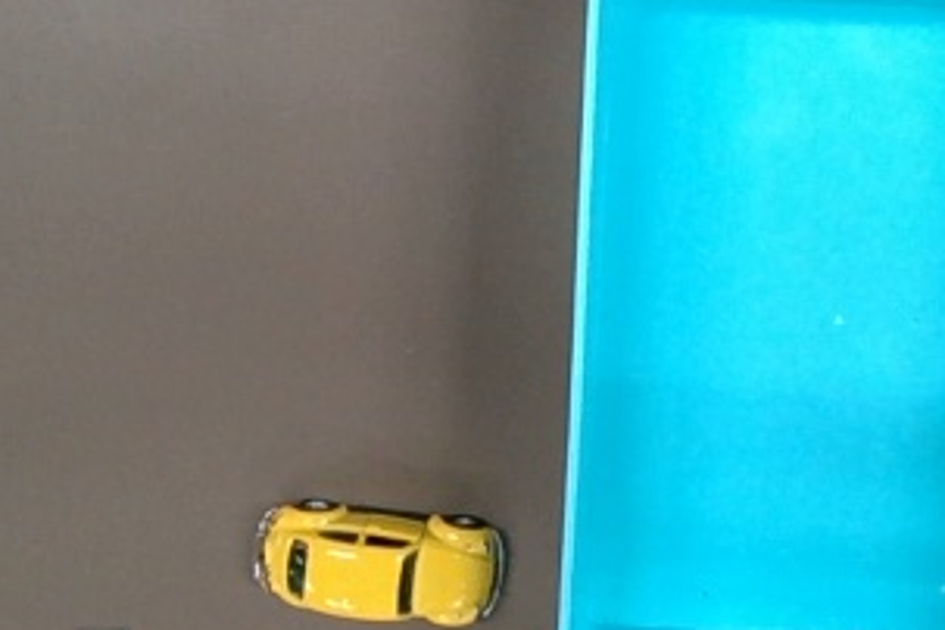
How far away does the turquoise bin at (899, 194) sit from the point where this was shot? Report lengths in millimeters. 553
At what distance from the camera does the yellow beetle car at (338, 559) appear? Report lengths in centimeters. 53.9
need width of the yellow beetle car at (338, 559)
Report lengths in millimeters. 48
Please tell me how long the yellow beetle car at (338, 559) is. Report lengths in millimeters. 112
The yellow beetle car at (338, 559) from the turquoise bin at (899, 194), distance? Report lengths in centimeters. 30.3
